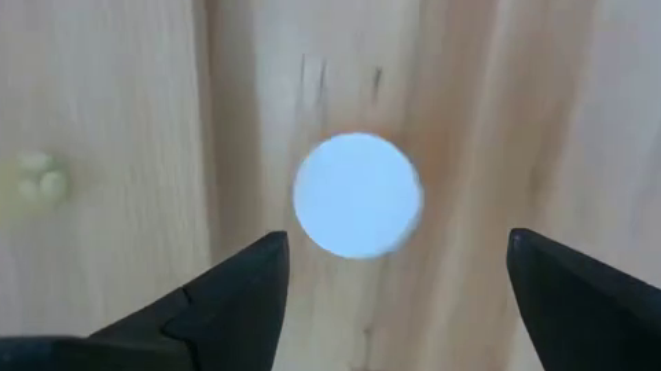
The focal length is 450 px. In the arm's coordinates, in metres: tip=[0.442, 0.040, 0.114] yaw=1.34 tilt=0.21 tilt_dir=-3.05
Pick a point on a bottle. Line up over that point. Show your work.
Bottle: at (356, 194)
Where the gripper would land: (396, 207)
Gap right in the image ≈ -0.014 m
Gap up in the image ≈ 0.004 m
Image right, in the arm's axes = (cos(yaw), sin(yaw)) = (cos(1.34), sin(1.34)) = (0.229, 0.973)
Image up, in the arm's axes = (-sin(yaw), cos(yaw)) = (-0.973, 0.229)
Move = gap right × image right + gap up × image up = -0.014 × (0.229, 0.973) + 0.004 × (-0.973, 0.229) = (-0.007, -0.013) m
New position = tip + move = (0.442, 0.040) + (-0.007, -0.013) = (0.435, 0.027) m
Length of the move = √((-0.007)² + (-0.013)²) = 0.015 m
Already lined up (within 0.02 m)? 0.015 < 0.02, so yes
